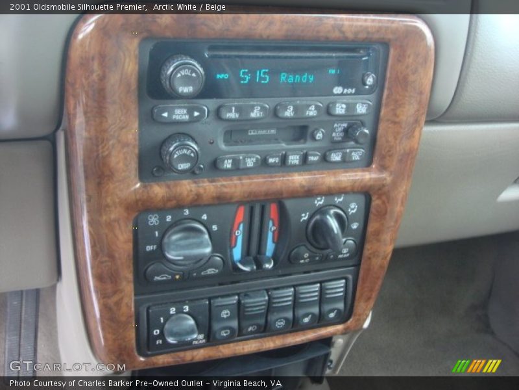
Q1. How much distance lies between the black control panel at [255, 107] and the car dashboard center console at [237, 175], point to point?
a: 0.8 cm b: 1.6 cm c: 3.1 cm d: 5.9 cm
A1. d: 5.9 cm

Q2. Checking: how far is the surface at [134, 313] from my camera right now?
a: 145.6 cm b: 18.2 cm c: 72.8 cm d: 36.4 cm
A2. c: 72.8 cm

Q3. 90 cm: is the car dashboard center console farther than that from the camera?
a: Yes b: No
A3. b: No

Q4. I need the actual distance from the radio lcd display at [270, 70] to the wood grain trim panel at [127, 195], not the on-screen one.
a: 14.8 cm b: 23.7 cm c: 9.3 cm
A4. a: 14.8 cm

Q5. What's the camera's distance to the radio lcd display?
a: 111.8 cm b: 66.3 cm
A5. b: 66.3 cm

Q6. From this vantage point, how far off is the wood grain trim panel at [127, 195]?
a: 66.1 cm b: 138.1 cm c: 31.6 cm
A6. a: 66.1 cm

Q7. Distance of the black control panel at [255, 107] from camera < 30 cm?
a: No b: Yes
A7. a: No

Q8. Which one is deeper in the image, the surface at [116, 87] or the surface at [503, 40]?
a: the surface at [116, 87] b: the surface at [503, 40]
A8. b: the surface at [503, 40]

